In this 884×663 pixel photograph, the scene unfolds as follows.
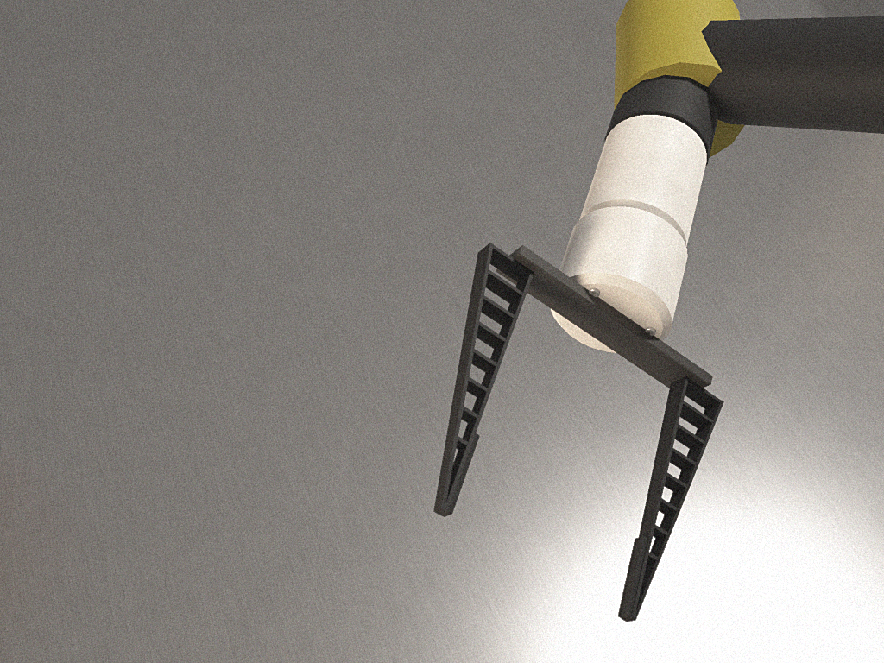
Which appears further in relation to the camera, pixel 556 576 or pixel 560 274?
pixel 556 576

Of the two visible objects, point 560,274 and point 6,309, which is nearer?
point 560,274

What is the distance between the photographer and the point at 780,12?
1.863 m

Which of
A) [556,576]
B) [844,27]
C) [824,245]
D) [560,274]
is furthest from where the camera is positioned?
[824,245]

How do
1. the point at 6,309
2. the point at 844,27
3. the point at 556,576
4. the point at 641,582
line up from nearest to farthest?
1. the point at 641,582
2. the point at 844,27
3. the point at 556,576
4. the point at 6,309

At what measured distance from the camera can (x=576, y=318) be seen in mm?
432

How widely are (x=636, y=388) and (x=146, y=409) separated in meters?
0.698

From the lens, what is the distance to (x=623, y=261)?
1.371 feet

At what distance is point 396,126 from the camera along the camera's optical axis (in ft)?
5.419

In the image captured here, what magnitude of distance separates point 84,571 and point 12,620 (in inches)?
3.76

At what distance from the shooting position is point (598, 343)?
1.481ft

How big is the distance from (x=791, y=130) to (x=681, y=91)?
1294 mm

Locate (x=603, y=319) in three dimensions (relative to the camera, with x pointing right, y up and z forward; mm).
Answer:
(75, 5, 426)

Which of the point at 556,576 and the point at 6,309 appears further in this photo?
the point at 6,309

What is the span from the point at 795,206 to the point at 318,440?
0.885 metres

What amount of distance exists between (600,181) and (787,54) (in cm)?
11.2

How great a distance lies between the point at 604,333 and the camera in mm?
434

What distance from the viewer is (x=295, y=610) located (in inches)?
44.73

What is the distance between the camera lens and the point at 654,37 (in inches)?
19.99

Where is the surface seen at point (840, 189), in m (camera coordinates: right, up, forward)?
(0.677, 0.241, 1.572)

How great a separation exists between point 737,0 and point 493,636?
140.3 cm

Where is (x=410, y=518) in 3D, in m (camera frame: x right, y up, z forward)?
(-0.041, -0.244, 1.210)

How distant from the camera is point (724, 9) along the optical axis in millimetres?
524
